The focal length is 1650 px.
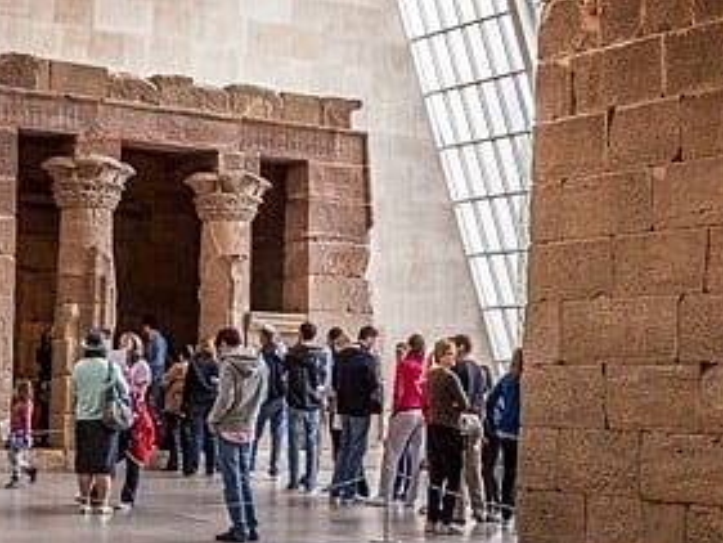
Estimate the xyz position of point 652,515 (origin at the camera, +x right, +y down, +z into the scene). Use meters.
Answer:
(1.79, 1.51, 10.15)

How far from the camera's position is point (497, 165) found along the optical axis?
33.3 metres

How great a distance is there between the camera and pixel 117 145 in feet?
61.3

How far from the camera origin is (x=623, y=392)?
10461mm

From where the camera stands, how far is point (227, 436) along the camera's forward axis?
11.6 m

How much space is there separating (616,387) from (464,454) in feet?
9.65

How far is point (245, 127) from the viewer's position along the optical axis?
1978 cm

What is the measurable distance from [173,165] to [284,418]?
7.09 metres

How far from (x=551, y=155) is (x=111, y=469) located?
14.3 feet

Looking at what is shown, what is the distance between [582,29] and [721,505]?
3410 millimetres

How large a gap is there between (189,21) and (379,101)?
4.24 meters

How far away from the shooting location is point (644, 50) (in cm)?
1047

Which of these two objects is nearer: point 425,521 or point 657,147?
point 657,147

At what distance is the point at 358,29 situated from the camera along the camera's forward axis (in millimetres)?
33481

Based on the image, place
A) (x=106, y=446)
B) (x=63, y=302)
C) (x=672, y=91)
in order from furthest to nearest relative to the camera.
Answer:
1. (x=63, y=302)
2. (x=106, y=446)
3. (x=672, y=91)

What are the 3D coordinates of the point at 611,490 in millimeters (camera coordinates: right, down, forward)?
(1591, 1396, 10518)

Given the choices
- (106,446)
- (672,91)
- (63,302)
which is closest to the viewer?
(672,91)

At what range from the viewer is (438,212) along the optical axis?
34.4 m

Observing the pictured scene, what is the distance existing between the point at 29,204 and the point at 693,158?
570 inches

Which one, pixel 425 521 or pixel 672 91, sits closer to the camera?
pixel 672 91

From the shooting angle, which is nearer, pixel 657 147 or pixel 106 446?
pixel 657 147

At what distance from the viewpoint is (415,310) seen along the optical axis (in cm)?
3361

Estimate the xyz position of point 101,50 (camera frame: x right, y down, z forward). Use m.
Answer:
(-4.69, -4.04, 30.62)
